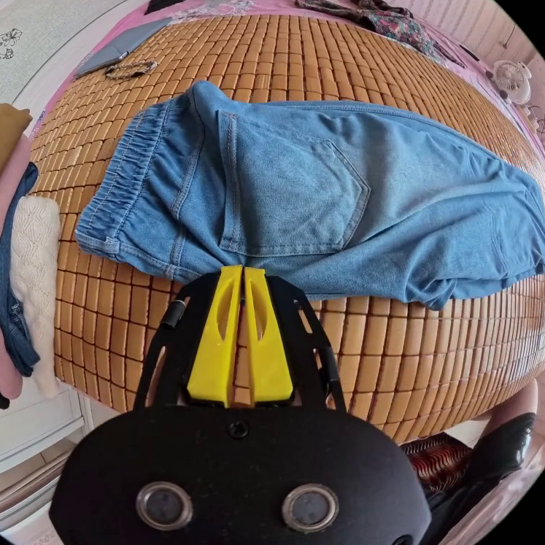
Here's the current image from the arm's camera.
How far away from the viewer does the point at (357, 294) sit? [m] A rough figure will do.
0.17 m
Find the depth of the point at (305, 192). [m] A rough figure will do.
0.17 m
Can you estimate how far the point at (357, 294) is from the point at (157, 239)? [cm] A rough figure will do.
18 cm
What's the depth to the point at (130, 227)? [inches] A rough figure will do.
6 in
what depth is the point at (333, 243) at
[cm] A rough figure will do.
17 cm
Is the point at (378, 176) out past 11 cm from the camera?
yes
